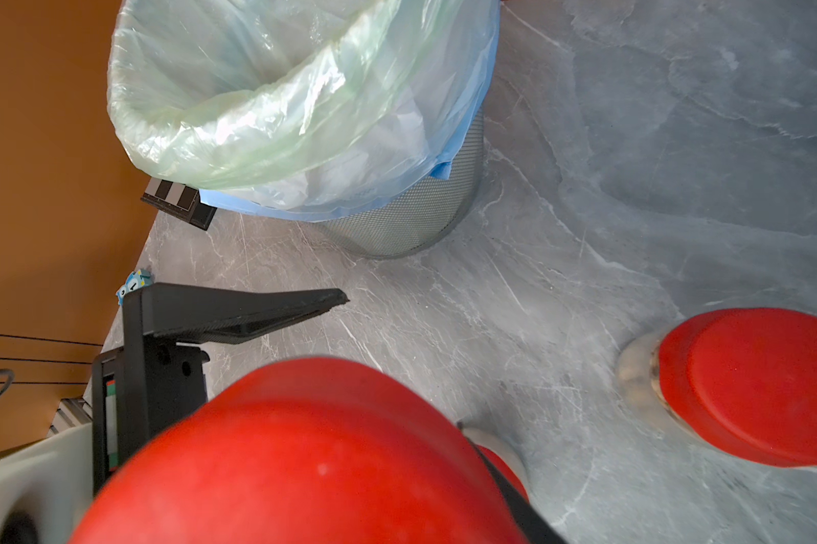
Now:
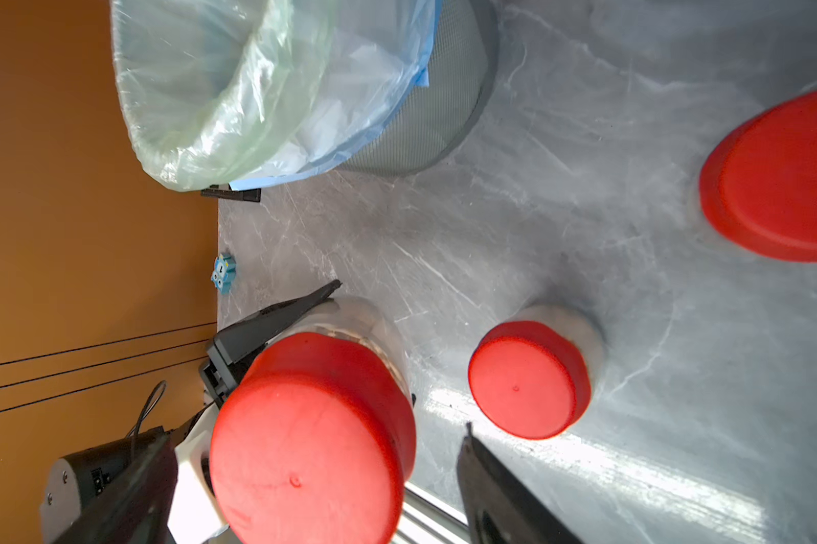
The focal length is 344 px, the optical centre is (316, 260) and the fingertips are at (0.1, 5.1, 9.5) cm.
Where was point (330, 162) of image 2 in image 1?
[326, 213]
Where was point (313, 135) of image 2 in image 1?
[325, 178]
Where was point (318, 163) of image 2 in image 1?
[313, 210]
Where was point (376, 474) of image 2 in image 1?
out of view
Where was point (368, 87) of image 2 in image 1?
[395, 155]
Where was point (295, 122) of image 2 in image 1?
[327, 153]
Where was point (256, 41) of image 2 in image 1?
[333, 49]
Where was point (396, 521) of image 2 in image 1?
out of view
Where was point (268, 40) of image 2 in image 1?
[346, 53]
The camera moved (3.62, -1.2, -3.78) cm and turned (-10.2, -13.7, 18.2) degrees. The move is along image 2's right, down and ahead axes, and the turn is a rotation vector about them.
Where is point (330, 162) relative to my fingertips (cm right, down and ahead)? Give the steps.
In image 1: (326, 213)
Lens distortion: small
Without the rotation = (326, 213) rotated by (10.2, 13.7, -18.2) degrees = (385, 132)
Shift in x = 385 - 330 = 55 px
Pixels from centre = 385 - 316 = 69 px
Depth = (focal length · move right - pixels from centre · move ahead) / shift = (344 · 3.62 - 69 · (-3.78)) / 55 = (1245.28 - (-260.82)) / 55 = 1506.1 / 55 = 27.4 cm
Right of the camera ≈ 1.1 cm
Down from the camera ≈ -7.3 cm
Offset = (right, down, depth) - fingertips = (1.1, -7.3, 27.4) - (0.1, 5.1, 9.5) = (1.0, -12.4, 17.9) cm
Between the fingers? no
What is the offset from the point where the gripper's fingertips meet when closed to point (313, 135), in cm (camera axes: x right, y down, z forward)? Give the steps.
In image 1: (325, 178)
Lens distortion: small
Without the rotation = (325, 178) rotated by (10.2, 13.7, -18.2) degrees = (372, 95)
Shift in x = 372 - 313 = 59 px
Pixels from centre = 372 - 316 = 56 px
Depth = (focal length · move right - pixels from centre · move ahead) / shift = (344 · 3.62 - 56 · (-3.78)) / 59 = (1245.28 - (-211.68)) / 59 = 1456.96 / 59 = 24.7 cm
Right of the camera ≈ -0.2 cm
Down from the camera ≈ -8.4 cm
Offset = (right, down, depth) - fingertips = (-0.2, -8.4, 24.7) - (0.1, 5.1, 9.5) = (-0.3, -13.5, 15.2) cm
Between the fingers? no
